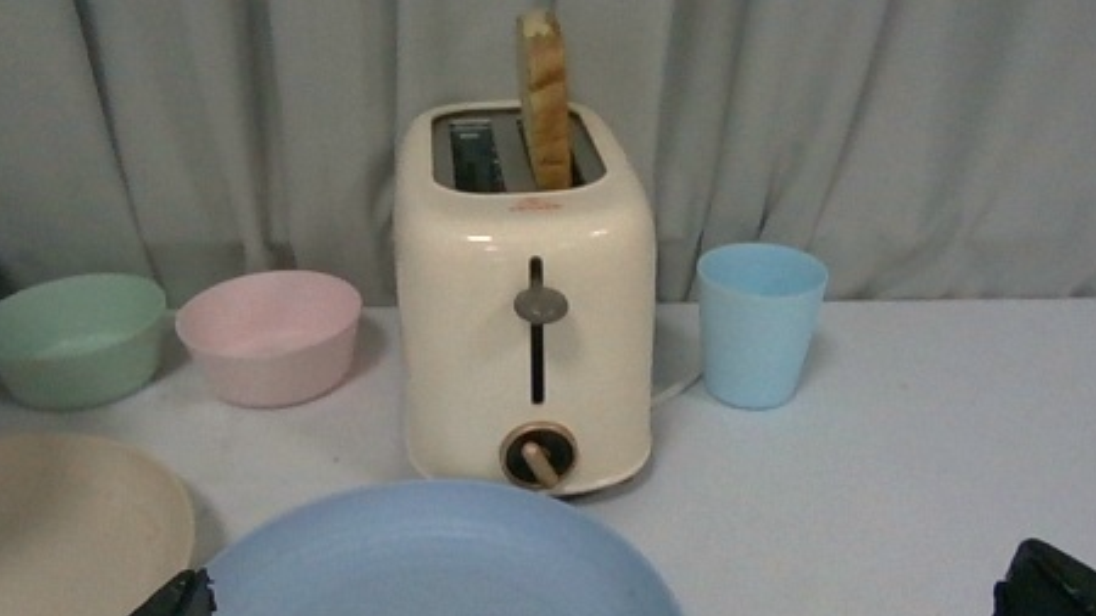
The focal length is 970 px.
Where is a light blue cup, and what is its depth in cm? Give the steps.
Location: (761, 359)
Endpoints: (762, 244), (762, 407)
Span in pixels = 407 - 244 = 163 px
Actual span ≈ 10.3 cm
Depth = focal length × actual span / span in pixels = 970 × 10.3 / 163 = 61.3 cm
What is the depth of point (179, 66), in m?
0.61
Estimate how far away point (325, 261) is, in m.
0.69
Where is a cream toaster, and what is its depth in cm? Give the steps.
Location: (522, 281)
Endpoints: (398, 298), (653, 298)
Span in pixels = 653 - 398 = 255 px
Actual span ≈ 12.6 cm
Depth = focal length × actual span / span in pixels = 970 × 12.6 / 255 = 47.9 cm
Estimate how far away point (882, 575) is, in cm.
47.4
